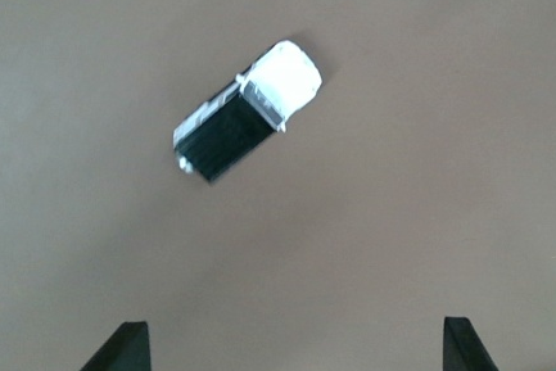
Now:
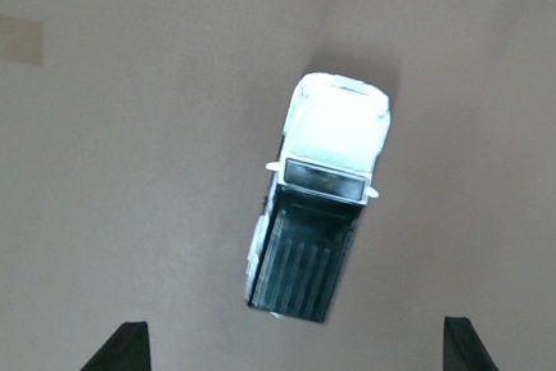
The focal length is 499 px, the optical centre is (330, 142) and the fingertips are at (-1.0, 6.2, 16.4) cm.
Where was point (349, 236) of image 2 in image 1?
[258, 142]
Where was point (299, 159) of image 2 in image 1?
[257, 84]
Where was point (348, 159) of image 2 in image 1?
[281, 101]
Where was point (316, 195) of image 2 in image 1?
[255, 109]
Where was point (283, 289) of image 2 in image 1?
[201, 150]
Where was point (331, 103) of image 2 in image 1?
[291, 63]
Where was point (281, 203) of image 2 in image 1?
[233, 102]
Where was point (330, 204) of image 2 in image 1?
[259, 119]
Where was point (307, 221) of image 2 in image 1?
[241, 120]
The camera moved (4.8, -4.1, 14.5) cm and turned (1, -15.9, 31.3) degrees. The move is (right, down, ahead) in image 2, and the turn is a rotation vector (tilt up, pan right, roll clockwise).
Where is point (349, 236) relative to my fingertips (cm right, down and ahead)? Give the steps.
In image 1: (258, 142)
Lens distortion: small
With the camera's turn undone = (258, 142) rotated by (-1, 15.9, -31.3) degrees = (403, 151)
Disparity in y = 151 - 236 = -85 px
Pixels from centre = 151 - 142 = 9 px
Depth = (focal length * move down - pixels from centre * move ahead) / disparity = (499 * (-4.1) - 9 * 14.5) / (-85) = (-2045.9 - 130.5) / (-85) = -2176.4 / (-85) = 25.6 cm
Right of the camera = (x - centre x) * depth / focal length = (349 - 330) * 25.6 / 499 = 1.0 cm
Down from the camera = (y - centre y) * depth / focal length = (236 - 142) * 25.6 / 499 = 4.8 cm
Offset = (right, down, depth) - fingertips = (1.0, 4.8, 25.6) - (-1.0, 6.2, 16.4) = (2.0, -1.4, 9.2) cm
Between the fingers? no
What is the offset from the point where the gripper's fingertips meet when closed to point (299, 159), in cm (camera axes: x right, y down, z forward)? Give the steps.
In image 1: (257, 84)
Lens distortion: small
With the camera's turn undone = (257, 84) rotated by (-1, 15.9, -31.3) degrees = (373, 102)
Disparity in x = 373 - 299 = 74 px
Pixels from centre = 373 - 330 = 43 px
Depth = (focal length * move right - pixels from centre * move ahead) / disparity = (499 * 4.8 - 43 * 14.5) / 74 = (2395.2 - 623.5) / 74 = 1771.7 / 74 = 23.9 cm
Right of the camera = (x - centre x) * depth / focal length = (299 - 330) * 23.9 / 499 = -1.5 cm
Down from the camera = (y - centre y) * depth / focal length = (159 - 142) * 23.9 / 499 = 0.8 cm
Offset = (right, down, depth) - fingertips = (-1.5, 0.8, 23.9) - (-1.0, 6.2, 16.4) = (-0.5, -5.4, 7.5) cm
Between the fingers? no
